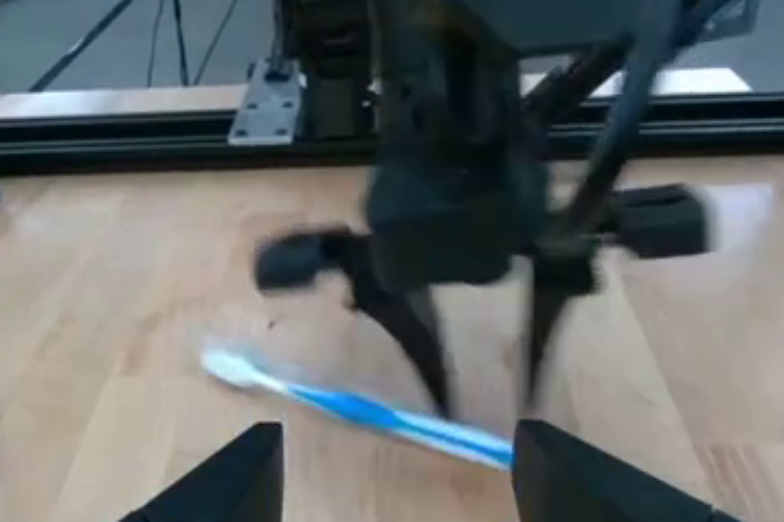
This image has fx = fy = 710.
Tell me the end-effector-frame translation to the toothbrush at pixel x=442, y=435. Shift 41 millimeters right, 106 millimeters down and 193 millimeters forward.
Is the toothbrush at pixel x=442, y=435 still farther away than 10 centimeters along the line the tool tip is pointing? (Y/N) Y
